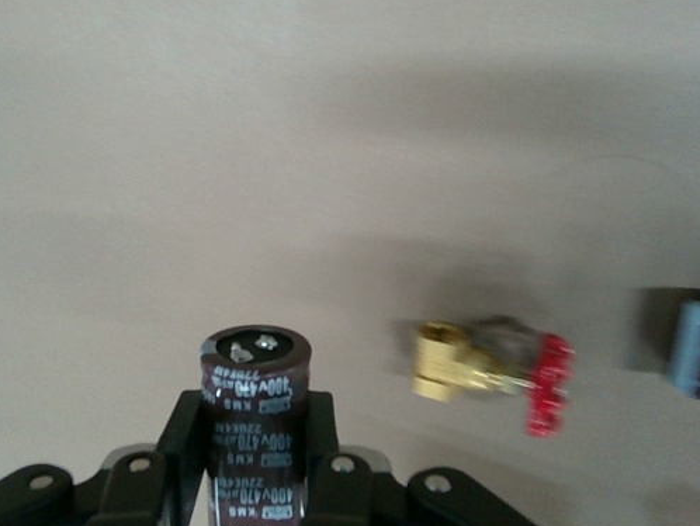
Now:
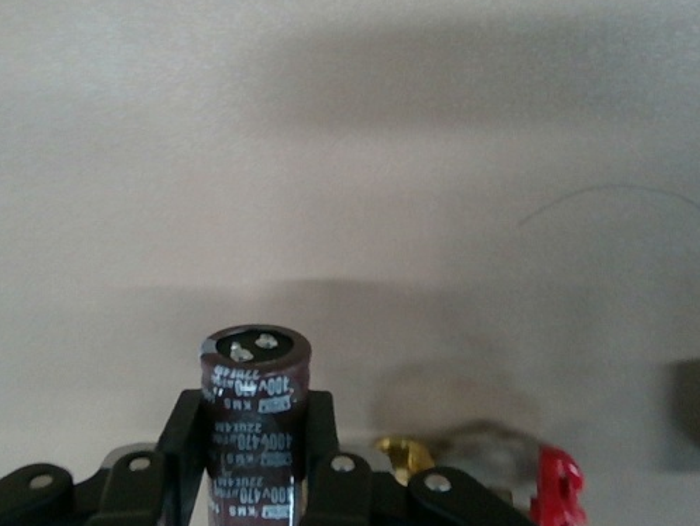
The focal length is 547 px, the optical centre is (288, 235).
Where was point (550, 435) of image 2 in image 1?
[550, 332]
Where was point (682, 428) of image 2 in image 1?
[646, 337]
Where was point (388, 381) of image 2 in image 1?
[439, 279]
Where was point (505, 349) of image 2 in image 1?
[527, 264]
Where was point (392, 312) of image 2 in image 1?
[450, 228]
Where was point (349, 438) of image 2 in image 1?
[404, 319]
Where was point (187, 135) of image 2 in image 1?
[326, 85]
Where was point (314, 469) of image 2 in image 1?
on the gripper
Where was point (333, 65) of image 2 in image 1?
[436, 48]
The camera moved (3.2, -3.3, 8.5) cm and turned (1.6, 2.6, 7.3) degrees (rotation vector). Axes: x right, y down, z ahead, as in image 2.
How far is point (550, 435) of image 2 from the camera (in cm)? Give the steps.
Match in image 1: (550, 332)
Lens distortion: small
Corrected for the turn = (550, 332) rotated by (-1.6, -2.6, -7.3) degrees = (532, 314)
Disparity in y = 314 - 435 = -121 px
Pixels from centre = 314 - 235 = 79 px
Depth = (focal length × move down - pixels from centre × move ahead) / disparity = (547 × (-3.3) - 79 × 8.5) / (-121) = (-1805.1 - 671.5) / (-121) = -2476.6 / (-121) = 20.5 cm
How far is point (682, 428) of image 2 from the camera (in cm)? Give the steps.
Match in image 1: (646, 337)
Lens distortion: small
Corrected for the turn = (646, 337) rotated by (-1.6, -2.6, -7.3) degrees = (624, 306)
Disparity in y = 306 - 428 = -122 px
Pixels from centre = 306 - 235 = 71 px
Depth = (focal length × move down - pixels from centre × move ahead) / disparity = (547 × (-3.3) - 71 × 8.5) / (-122) = (-1805.1 - 603.5) / (-122) = -2408.6 / (-122) = 19.7 cm
